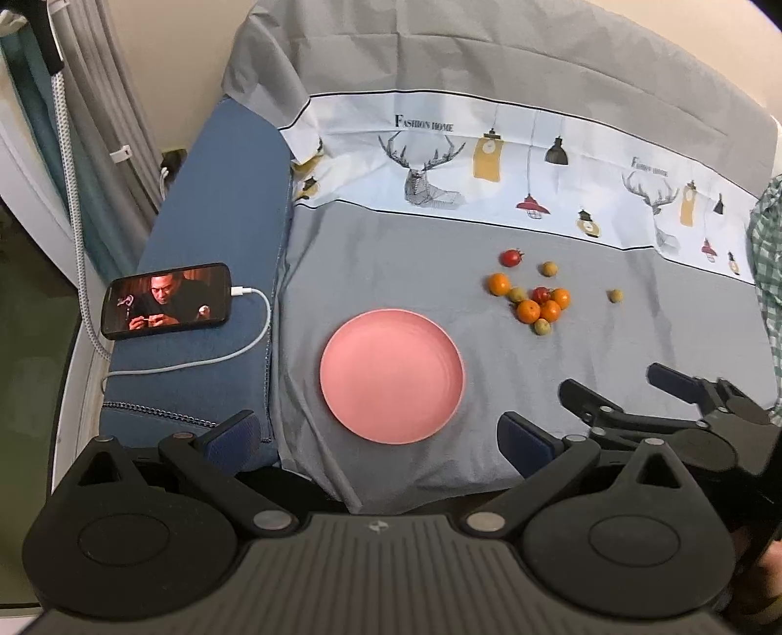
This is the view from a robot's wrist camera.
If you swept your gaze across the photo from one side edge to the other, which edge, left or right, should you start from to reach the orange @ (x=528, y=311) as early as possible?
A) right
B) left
A)
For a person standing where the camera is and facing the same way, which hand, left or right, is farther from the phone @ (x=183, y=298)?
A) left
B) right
B)
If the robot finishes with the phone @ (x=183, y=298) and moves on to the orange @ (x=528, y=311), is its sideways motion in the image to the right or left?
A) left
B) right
B)
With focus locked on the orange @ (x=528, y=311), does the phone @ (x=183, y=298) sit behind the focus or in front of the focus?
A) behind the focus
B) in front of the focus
B)
